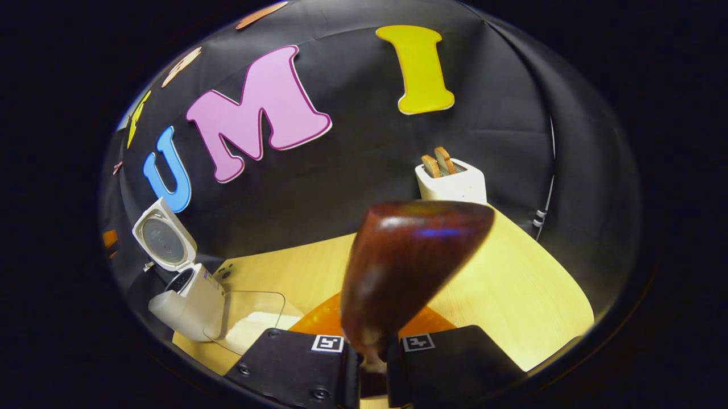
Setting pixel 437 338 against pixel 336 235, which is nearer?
pixel 437 338

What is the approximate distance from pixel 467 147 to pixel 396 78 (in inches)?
10.96

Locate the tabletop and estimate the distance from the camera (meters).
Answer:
[512, 284], 0.202 meters

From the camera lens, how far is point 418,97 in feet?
1.112

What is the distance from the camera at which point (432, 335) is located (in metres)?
0.064

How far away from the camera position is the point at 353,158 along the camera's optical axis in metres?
0.426

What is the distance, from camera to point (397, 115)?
36.7 centimetres

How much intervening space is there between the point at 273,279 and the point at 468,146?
71.2 centimetres

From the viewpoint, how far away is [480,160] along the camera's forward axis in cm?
42.4

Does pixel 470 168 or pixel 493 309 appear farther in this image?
pixel 470 168

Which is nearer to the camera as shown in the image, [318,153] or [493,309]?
[493,309]

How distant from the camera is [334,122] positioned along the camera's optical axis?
0.359 meters

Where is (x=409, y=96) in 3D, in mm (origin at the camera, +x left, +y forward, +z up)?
(-102, 336, 296)

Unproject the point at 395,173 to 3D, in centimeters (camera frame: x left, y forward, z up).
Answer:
(-7.9, 46.9, 10.7)

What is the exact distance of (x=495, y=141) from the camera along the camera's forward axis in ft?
1.228

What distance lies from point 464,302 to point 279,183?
19.90 inches

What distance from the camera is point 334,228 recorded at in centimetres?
56.1

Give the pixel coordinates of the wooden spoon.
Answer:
(406,267)

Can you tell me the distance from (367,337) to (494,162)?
0.545 metres
